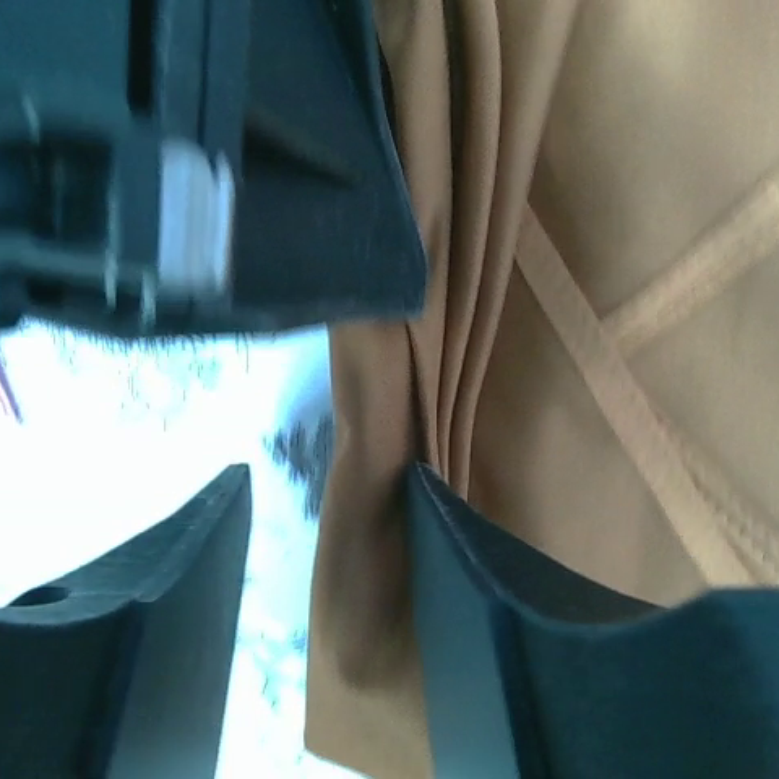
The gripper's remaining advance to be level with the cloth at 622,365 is 1.4 cm.
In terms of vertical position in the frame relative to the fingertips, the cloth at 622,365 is further up.
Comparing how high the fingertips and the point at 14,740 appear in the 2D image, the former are higher.
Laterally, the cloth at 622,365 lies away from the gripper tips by 6.5 cm to the right.
